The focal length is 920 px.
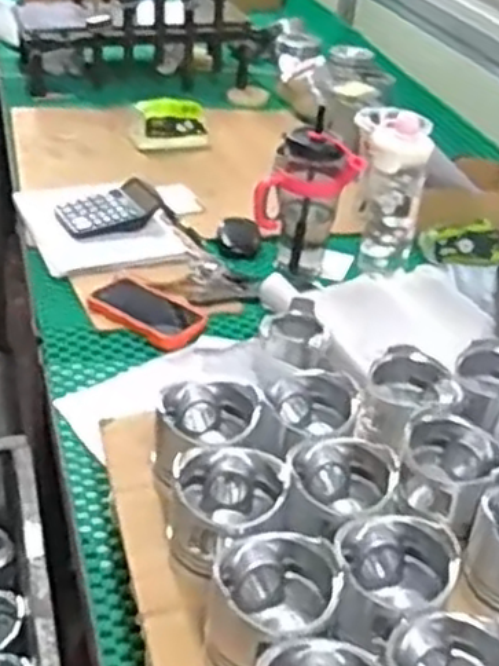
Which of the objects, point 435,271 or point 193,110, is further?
point 193,110

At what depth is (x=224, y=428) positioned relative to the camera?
87.3cm

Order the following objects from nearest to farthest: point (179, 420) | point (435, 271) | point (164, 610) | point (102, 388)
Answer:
point (164, 610), point (179, 420), point (102, 388), point (435, 271)

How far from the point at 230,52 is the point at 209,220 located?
0.91m

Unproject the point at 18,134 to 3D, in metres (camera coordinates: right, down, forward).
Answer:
(-0.461, -0.397, 1.818)

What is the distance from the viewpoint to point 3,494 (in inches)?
48.82

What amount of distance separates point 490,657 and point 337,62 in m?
1.85

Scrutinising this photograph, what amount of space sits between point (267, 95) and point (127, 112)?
451 millimetres

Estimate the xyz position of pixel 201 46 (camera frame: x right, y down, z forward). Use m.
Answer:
(-0.120, -0.716, 2.263)

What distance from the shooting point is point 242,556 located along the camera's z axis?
70.2 cm

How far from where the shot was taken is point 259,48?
252.2 centimetres

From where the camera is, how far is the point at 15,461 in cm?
119.4

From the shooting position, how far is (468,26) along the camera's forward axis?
2.27 meters

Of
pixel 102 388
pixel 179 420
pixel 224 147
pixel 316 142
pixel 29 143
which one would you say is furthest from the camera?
pixel 224 147

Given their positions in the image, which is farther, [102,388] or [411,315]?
[411,315]

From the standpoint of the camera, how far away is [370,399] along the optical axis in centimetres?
89.6

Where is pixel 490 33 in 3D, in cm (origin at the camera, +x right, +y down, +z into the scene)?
(57.3, -71.3, 215.8)

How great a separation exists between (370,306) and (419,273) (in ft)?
0.58

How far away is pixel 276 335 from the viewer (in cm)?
113.3

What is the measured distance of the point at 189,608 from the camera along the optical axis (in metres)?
0.74

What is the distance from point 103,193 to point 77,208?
0.216 feet

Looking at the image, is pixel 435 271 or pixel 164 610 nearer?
pixel 164 610

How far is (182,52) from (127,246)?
38.93 inches
